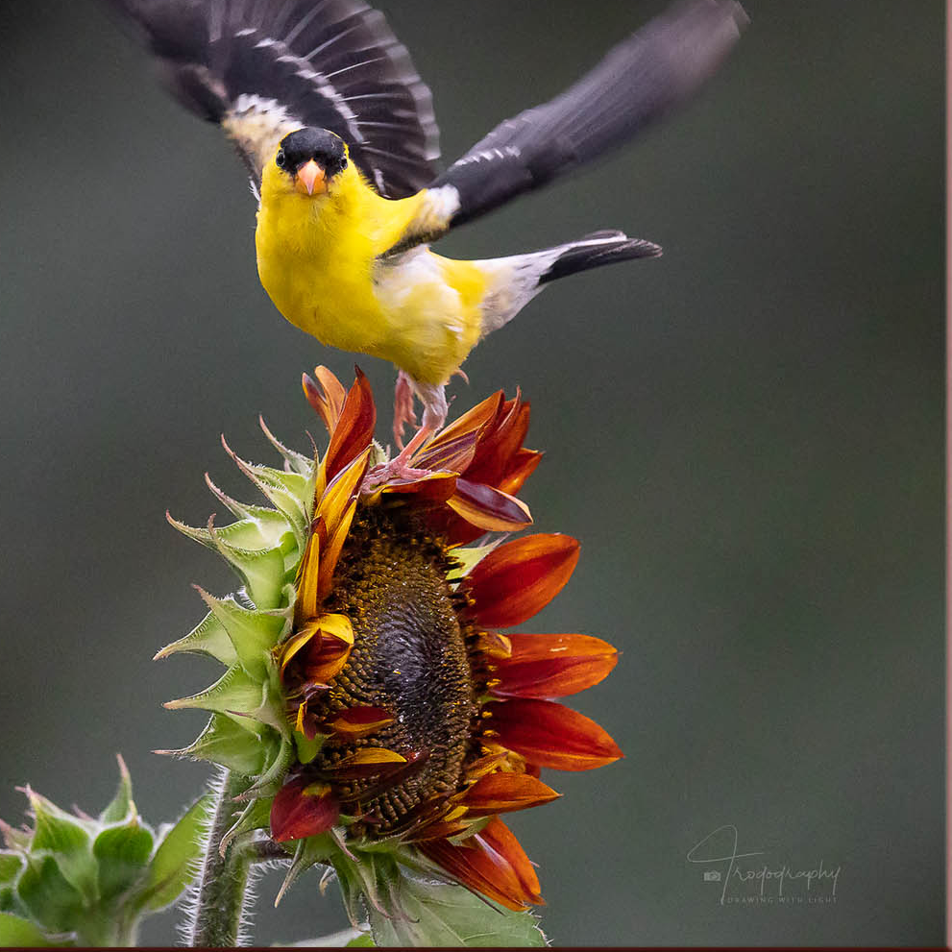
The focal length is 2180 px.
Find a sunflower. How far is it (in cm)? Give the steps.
Position in the image: (397, 651)
Opposite edges: (358, 371), (393, 900)
Span in pixels = √((393 − 358)² + (900 − 371)²) = 530 px
True span ≈ 9.1 cm
Depth = focal length × true span / span in pixels = 2180 × 9.1 / 530 = 37.4 cm
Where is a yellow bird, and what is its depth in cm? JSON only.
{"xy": [339, 96], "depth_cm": 47.2}
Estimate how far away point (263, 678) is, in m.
0.364
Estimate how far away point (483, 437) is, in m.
0.378
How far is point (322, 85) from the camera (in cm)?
47.4
